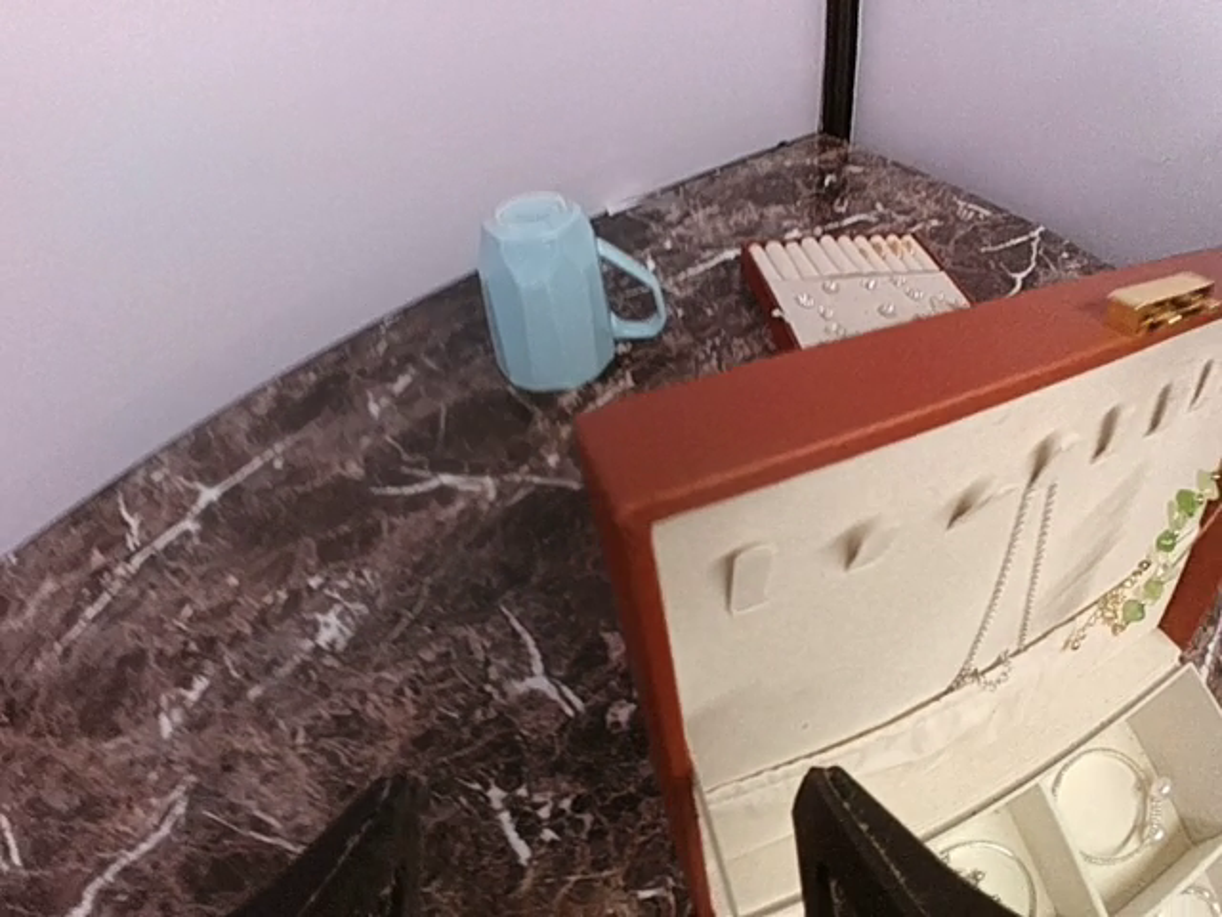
Q: Is the gold clasp neither right of the centre nor in the exact middle of the photo?
A: No.
Q: If the image's left-right axis were kept as is, which side of the gold clasp would the pale blue mug be on: right or left?
A: Left.
